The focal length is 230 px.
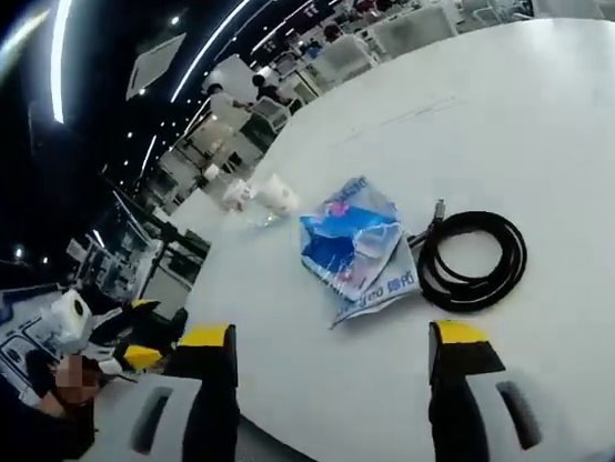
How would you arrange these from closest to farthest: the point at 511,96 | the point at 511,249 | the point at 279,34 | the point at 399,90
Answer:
the point at 511,249 → the point at 511,96 → the point at 399,90 → the point at 279,34

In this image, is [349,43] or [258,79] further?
[258,79]

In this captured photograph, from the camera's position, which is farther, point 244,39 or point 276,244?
point 244,39

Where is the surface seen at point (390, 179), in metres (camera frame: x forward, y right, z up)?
(0.335, 0.125, 0.079)

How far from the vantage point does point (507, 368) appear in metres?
0.107

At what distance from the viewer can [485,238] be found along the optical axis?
18.2cm

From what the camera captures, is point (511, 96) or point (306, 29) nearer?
point (511, 96)

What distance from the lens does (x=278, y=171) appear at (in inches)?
27.09

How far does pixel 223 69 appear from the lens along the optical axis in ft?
14.127

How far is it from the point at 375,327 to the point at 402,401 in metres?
0.084

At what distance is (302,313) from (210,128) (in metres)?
5.725

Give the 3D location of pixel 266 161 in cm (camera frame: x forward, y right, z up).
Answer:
(84.5, -15.5, 25.8)

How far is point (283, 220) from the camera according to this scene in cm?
47.9

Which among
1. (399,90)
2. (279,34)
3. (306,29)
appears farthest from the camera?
(279,34)

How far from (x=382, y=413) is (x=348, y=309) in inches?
4.55

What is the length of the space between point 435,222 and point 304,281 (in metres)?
0.195

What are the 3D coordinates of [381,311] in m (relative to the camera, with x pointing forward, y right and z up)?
(0.225, 0.075, -0.084)

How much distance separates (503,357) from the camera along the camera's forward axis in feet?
0.378

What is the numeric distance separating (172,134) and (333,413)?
6268mm

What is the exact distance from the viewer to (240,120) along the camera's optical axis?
3.202 metres

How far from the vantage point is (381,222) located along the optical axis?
0.855 ft

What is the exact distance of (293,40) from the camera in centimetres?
284.0

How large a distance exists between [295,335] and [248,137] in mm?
3758
